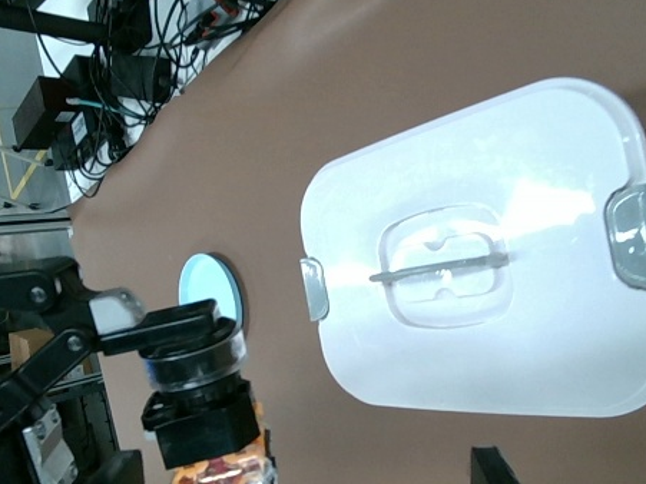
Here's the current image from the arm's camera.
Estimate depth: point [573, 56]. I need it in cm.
50.7 cm

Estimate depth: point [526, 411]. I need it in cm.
41.1 cm

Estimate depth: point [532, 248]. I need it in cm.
39.4 cm

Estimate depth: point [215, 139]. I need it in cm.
92.5 cm

